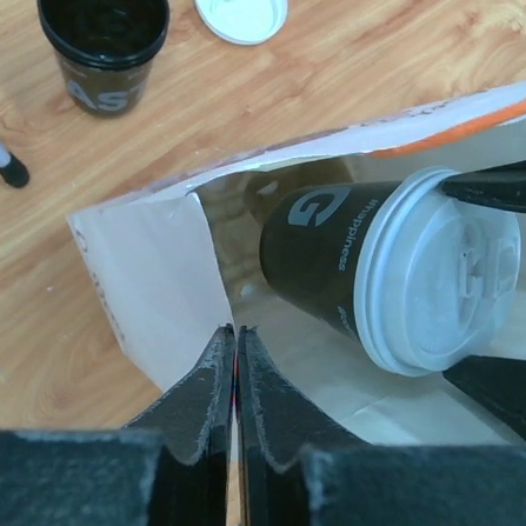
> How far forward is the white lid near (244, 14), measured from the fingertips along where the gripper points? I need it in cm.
43.0 centimetres
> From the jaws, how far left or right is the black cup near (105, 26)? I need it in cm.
10.8 centimetres to the left
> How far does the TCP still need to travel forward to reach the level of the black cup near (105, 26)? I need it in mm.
329 millimetres
